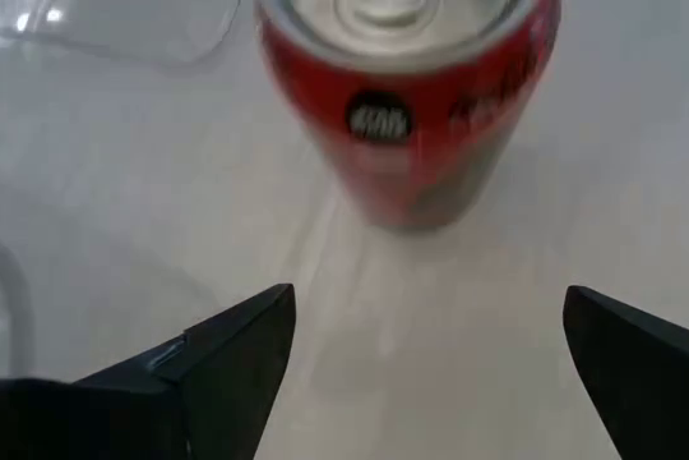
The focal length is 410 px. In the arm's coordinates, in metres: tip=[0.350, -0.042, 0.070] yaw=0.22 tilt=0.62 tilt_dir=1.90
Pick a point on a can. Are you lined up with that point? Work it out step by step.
Can: at (407, 102)
Going straight down, the gripper lands at: (416, 322)
Error right in the picture ≈ -0.002 m
Error up in the picture ≈ 0.034 m
Picture right, in the arm's axes = (cos(yaw), sin(yaw)) = (cos(0.22), sin(0.22)) = (0.976, 0.218)
Picture up, in the arm's axes = (-sin(yaw), cos(yaw)) = (-0.218, 0.976)
Move = error right * picture right + error up * picture up = -0.002 * (0.976, 0.218) + 0.034 * (-0.218, 0.976) = (-0.009, 0.033) m
New position = tip + move = (0.350, -0.042) + (-0.009, 0.033) = (0.341, -0.009) m
Distance to move = sqrt((-0.009)^2 + 0.033^2) = 0.034 m
Lined up (within 0.02 m)? 0.034 >= 0.02, so no
